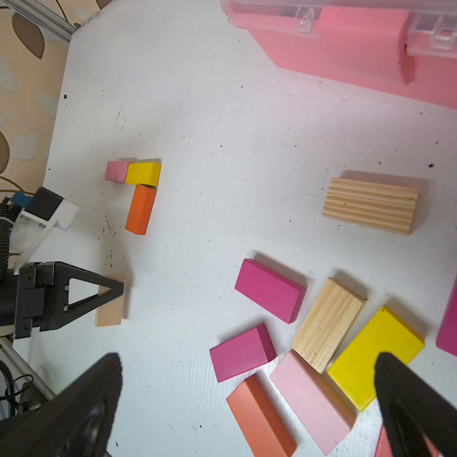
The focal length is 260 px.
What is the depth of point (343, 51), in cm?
15.3
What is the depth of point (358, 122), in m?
0.212
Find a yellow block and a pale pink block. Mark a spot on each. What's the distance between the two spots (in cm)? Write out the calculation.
Yellow block: pixel (385, 335), depth ≈ 16.9 cm
Pale pink block: pixel (316, 403), depth ≈ 18.6 cm
Gap across the image ≈ 6.7 cm
Depth gap = 18.6 - 16.9 = 1.7 cm
Distance = sqrt(gap across the image^2 + depth gap^2) = sqrt(6.7^2 + 1.7^2) = 6.9 cm
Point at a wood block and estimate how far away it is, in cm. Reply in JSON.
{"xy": [365, 203], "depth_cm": 18.8}
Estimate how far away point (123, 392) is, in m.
0.322
